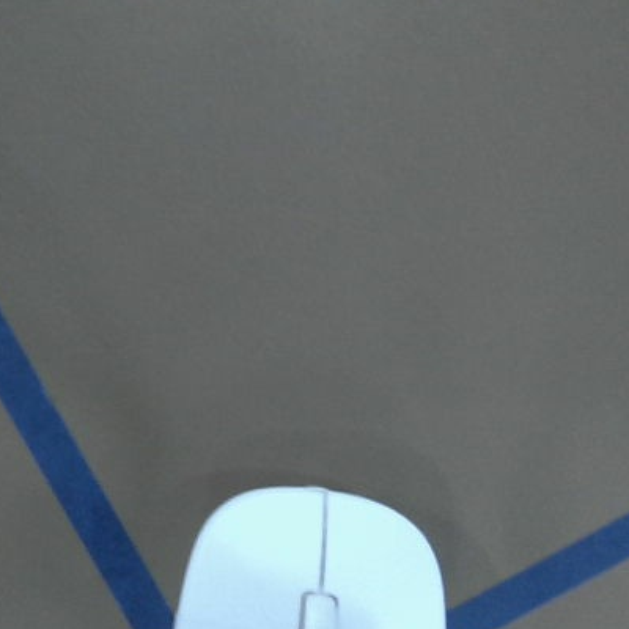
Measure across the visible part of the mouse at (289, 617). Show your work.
Physical size ≈ 5.5 cm
Edges: (176, 617), (444, 617)
Size in pixels = 444 - 176 = 268 px
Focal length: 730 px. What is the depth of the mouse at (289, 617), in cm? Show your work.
Distance = focal length × physical size / size in pixels = 730 × 5.5 / 268 = 15.0 cm
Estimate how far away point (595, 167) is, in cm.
16.8
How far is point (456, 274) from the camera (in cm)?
16.9
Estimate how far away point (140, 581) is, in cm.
17.2
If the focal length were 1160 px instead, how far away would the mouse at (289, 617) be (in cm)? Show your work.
Distance = focal length × physical size / size in pixels = 1160 × 5.5 / 268 = 23.8 cm
